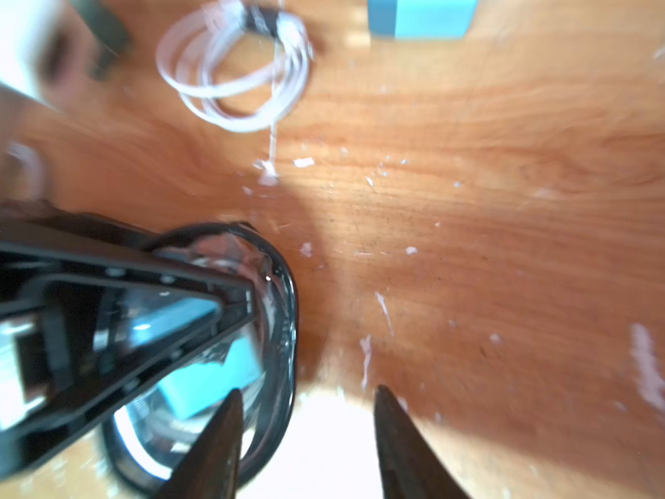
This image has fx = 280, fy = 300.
The z-distance from the camera to the spot at pixel (362, 317) is 0.14 metres.
Looking through the camera, the spot at pixel (442, 143) is about 0.14 metres away.
Of the spot at pixel (251, 122) and the loose teal plug at (421, 19), the one nearer the lens is the loose teal plug at (421, 19).
